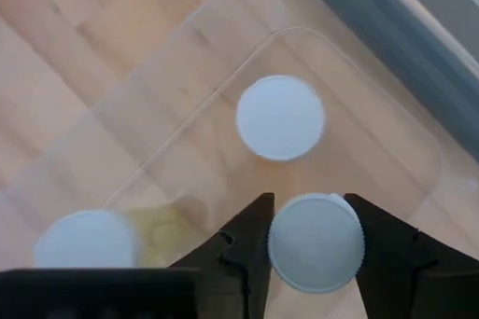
Before the grasp: does the white cap at column 280, row 115 fit within a 5 centimeters grip aperture? Yes or no?
Yes.
From where this photo was taken, how far away is the white cap at column 280, row 115 in cm?
8.2 centimeters.
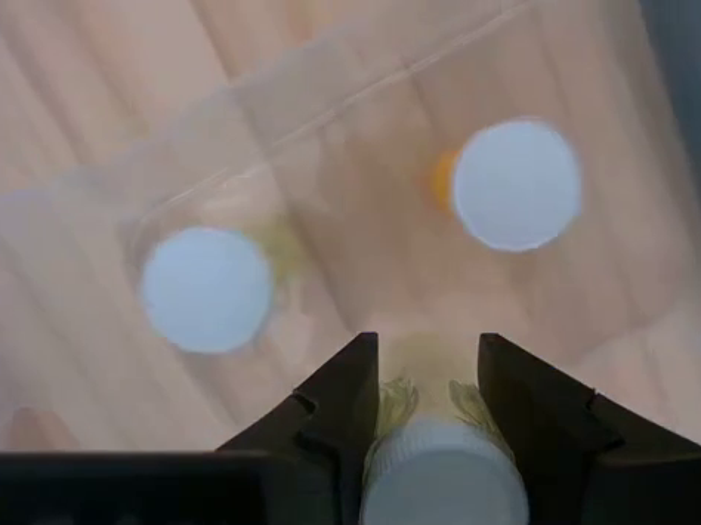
From where this photo was taken, how far away is the white cap at column 515, row 197 in cm?
9.0 centimeters.
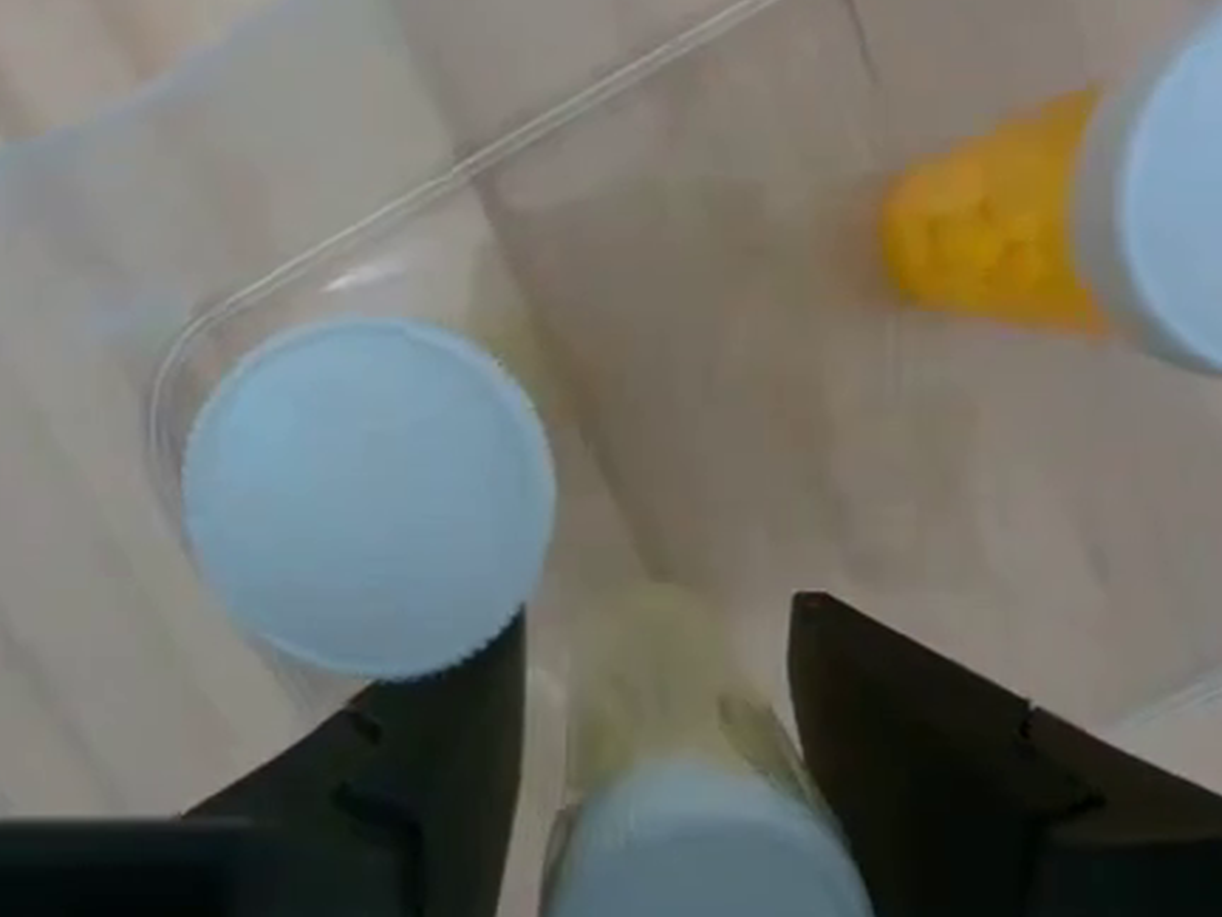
From where this photo was taken, how far away is the white cap at column 366, row 474 in cm?
5.6 centimeters.
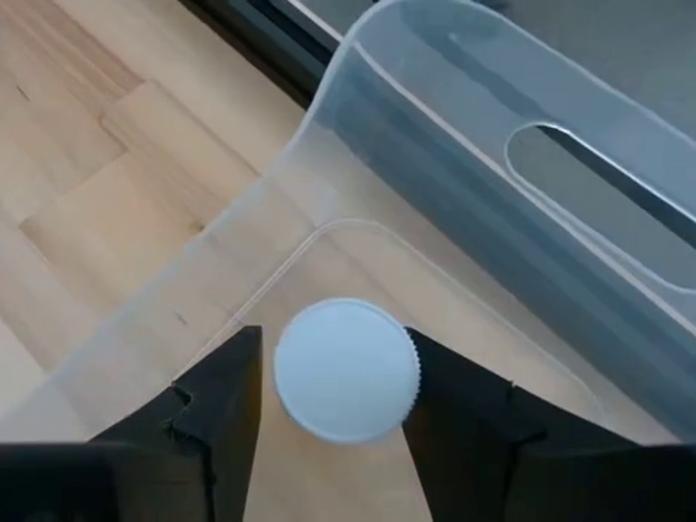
From where this photo was taken, how far away is the white cap in cm?
7.2 centimeters.
